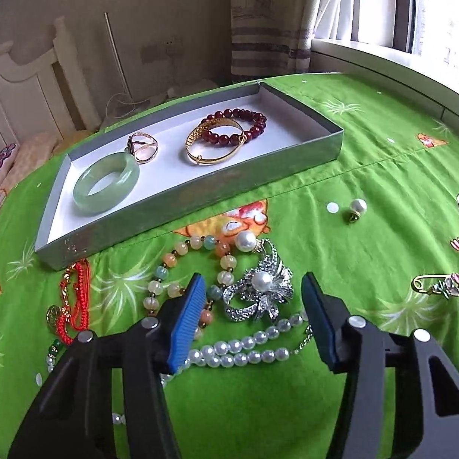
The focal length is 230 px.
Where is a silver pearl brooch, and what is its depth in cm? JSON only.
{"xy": [260, 294], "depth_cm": 12.4}
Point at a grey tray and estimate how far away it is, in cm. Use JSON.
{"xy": [285, 163], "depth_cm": 17.9}
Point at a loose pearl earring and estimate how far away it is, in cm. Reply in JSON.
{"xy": [356, 208], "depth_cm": 15.6}
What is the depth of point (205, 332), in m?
0.118
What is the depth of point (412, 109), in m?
0.294
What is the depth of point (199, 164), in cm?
21.1
